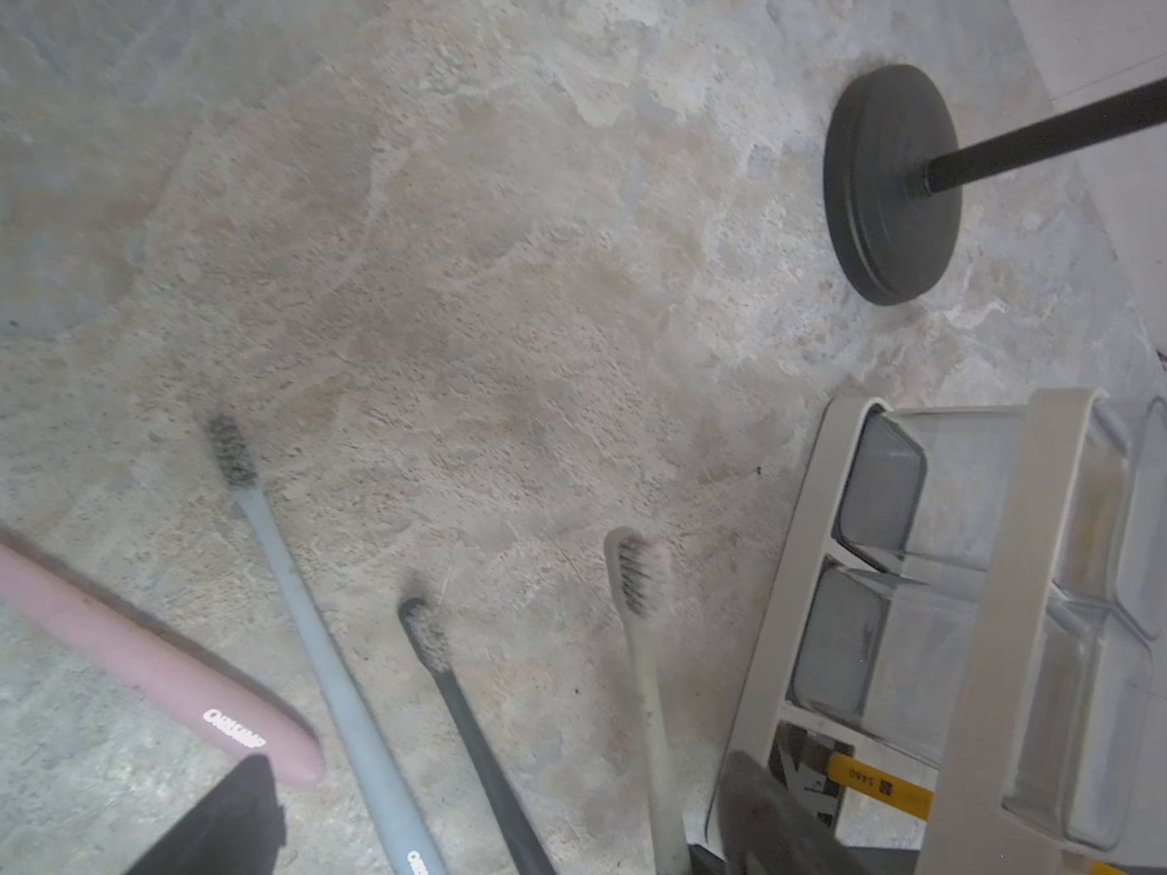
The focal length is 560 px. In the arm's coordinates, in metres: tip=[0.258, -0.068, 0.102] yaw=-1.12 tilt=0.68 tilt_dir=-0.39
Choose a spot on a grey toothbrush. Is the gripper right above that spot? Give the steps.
Grey toothbrush: at (393, 812)
Going straight down, the gripper lands at: (352, 620)
Gap right in the image ~ 0.013 m
Gap up in the image ~ -0.061 m
Image right, in the arm's axes = (cos(yaw), sin(yaw)) = (cos(-1.12), sin(-1.12)) = (0.436, -0.900)
Image up, in the arm's axes = (-sin(yaw), cos(yaw)) = (0.900, 0.436)
Move = gap right * image right + gap up * image up = 0.013 * (0.436, -0.900) + (-0.061) * (0.900, 0.436) = (-0.049, -0.038) m
Target = tip + move = (0.258, -0.068) + (-0.049, -0.038) = (0.209, -0.106) m
Length of the move = sqrt((-0.049)**2 + (-0.038)**2) = 0.062 m
Lined up (within 0.02 m)? 0.062 >= 0.02, so no
